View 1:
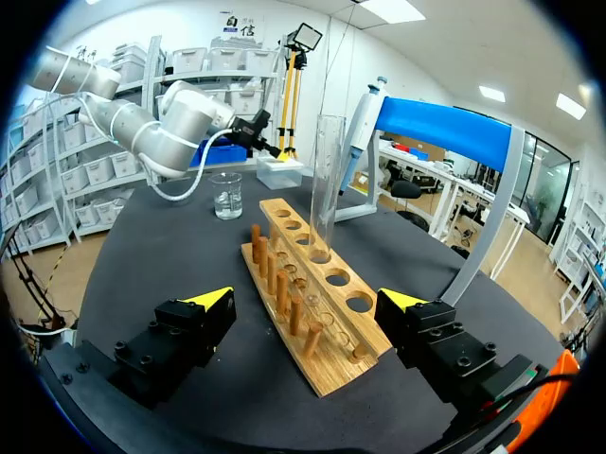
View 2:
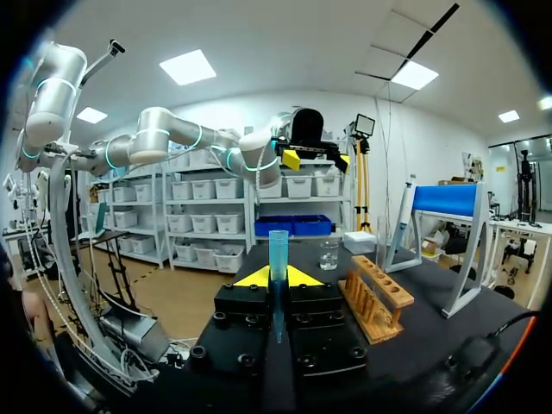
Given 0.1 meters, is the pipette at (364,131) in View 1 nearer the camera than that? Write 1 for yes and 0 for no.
0
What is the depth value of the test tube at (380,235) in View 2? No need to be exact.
The distance from the camera to the test tube at (380,235) in View 2 is 0.31 meters.
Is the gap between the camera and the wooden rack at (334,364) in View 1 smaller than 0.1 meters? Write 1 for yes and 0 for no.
0
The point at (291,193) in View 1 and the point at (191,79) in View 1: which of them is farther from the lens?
Seen from the camera, of the point at (291,193) in View 1 and the point at (191,79) in View 1 the further one is the point at (191,79) in View 1.
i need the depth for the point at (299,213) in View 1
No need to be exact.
The estimated depth of the point at (299,213) in View 1 from the camera is 0.44 meters.
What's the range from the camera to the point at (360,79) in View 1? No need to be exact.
From the look of it, the point at (360,79) in View 1 is 2.38 meters from the camera.
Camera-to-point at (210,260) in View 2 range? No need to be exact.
The depth of the point at (210,260) in View 2 is 2.04 meters.
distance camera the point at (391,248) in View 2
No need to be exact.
The distance from the camera to the point at (391,248) in View 2 is 0.48 meters.
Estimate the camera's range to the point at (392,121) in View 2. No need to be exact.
The image puts the point at (392,121) in View 2 at a depth of 2.46 meters.
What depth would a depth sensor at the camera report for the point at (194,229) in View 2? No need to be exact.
From the lens, the point at (194,229) in View 2 is about 2.08 meters away.
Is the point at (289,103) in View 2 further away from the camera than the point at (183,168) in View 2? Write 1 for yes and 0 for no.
1
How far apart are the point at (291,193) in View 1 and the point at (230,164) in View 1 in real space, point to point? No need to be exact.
From the point at (291,193) in View 1 to the point at (230,164) in View 1 it is 1.33 meters.
